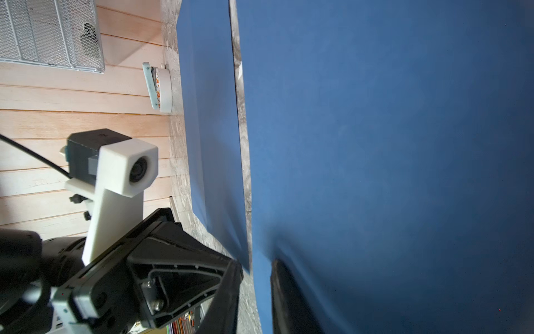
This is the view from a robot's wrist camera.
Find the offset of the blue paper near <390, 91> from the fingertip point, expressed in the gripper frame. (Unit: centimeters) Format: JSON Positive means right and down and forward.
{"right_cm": 3.4, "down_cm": -8.2, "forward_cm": -1.1}

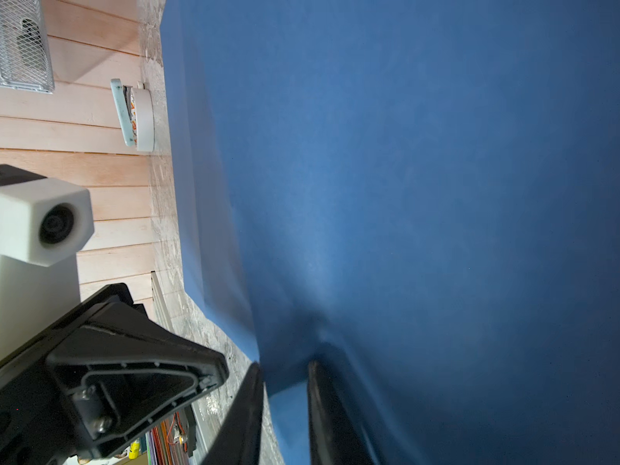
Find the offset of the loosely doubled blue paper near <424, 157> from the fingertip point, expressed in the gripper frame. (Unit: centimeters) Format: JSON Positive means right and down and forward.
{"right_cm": 2.5, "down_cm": -7.7, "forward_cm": -1.2}

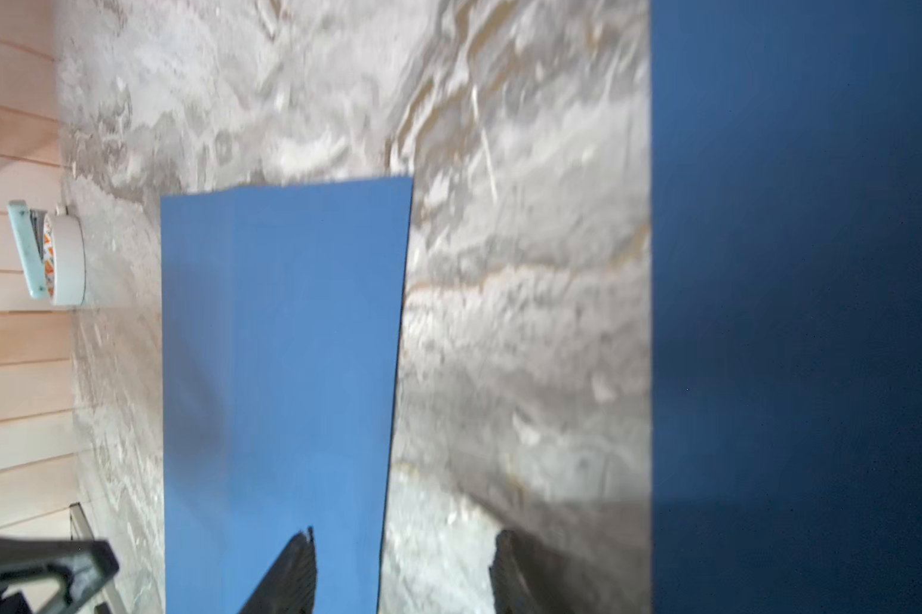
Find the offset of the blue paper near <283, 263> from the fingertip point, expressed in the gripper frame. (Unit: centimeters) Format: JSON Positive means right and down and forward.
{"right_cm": -5.0, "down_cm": -4.0, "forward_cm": 8.8}

